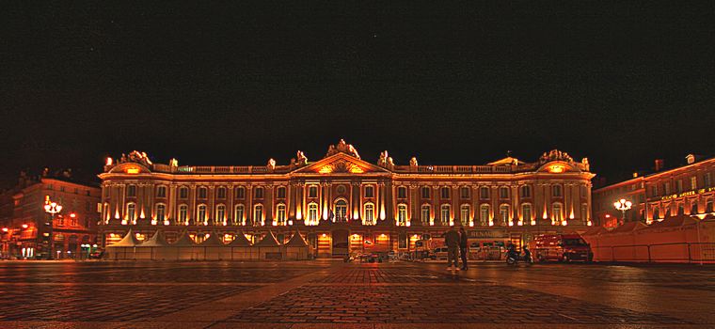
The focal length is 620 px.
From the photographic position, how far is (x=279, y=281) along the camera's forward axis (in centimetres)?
1444

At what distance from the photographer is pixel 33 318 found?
677cm

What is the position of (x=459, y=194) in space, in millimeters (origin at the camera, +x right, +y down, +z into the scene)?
(12644, 3671, 77312)

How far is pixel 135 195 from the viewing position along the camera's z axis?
75.9 metres

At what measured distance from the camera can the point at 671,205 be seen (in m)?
66.4

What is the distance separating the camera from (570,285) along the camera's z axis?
40.1 feet

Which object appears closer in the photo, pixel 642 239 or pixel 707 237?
pixel 707 237

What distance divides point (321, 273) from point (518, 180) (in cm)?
6030

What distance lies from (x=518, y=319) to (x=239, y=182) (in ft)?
241

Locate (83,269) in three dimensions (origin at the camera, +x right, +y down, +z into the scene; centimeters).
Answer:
(-1120, 428, 2548)

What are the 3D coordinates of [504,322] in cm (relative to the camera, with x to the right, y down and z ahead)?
(149, 161, 632)

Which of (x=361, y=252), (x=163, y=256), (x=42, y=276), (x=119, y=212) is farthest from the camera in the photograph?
(x=119, y=212)

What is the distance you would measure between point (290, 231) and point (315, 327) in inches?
2732

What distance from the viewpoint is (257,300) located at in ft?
28.9

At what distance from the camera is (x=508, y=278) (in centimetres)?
1513

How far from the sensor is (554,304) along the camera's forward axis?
26.9ft

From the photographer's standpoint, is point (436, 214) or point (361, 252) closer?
point (361, 252)

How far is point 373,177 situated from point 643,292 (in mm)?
65281

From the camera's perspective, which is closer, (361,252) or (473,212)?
(361,252)

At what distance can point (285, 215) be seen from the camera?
77000mm

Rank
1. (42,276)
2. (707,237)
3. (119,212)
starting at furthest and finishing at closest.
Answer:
(119,212), (707,237), (42,276)

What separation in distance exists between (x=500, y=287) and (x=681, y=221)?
67.7 feet

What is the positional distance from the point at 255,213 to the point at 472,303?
7104 cm
